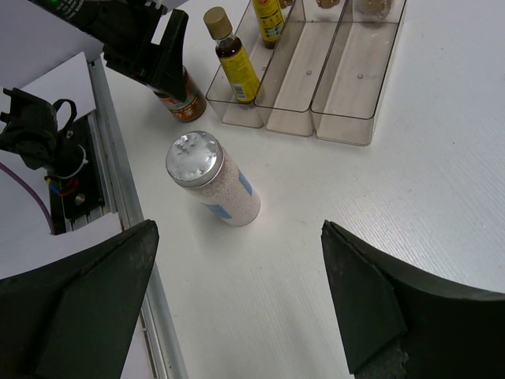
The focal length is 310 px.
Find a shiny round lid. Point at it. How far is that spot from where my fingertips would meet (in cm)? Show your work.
Where the fingertips would meet: at (239, 228), depth ≈ 14.9 cm
Shiny round lid: at (193, 162), depth ≈ 29.6 cm
Forward = object depth − fingertip depth = 29.6 − 14.9 = 14.7 cm
Right of the fingertips ≈ -5.0 cm
Down from the fingertips ≈ -4.7 cm
Distance = √(forward² + right² + down²) = √(14.7² + (-5.0)² + (-4.7)²) = 16.2 cm
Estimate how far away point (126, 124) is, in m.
0.56
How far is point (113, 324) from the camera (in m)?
0.10
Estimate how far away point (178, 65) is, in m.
0.41
